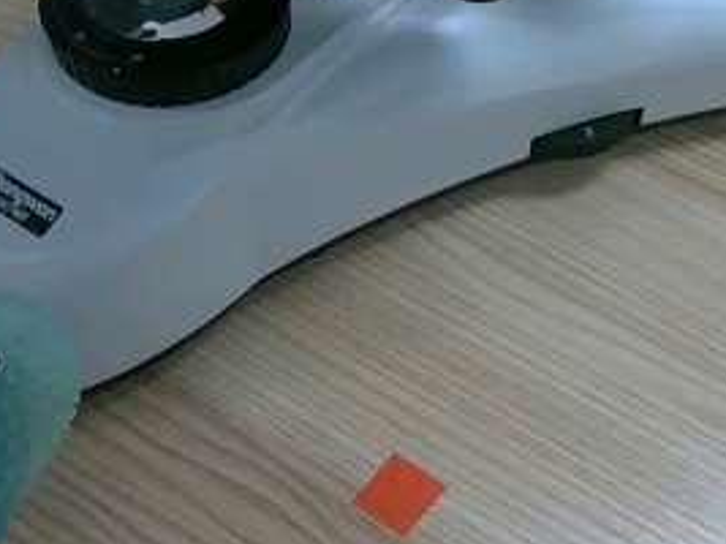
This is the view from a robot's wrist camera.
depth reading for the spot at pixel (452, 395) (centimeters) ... 32.3
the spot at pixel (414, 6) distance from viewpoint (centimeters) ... 32.5
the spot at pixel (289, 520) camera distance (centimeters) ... 30.2
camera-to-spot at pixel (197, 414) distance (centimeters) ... 32.3
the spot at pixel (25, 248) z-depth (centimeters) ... 29.3
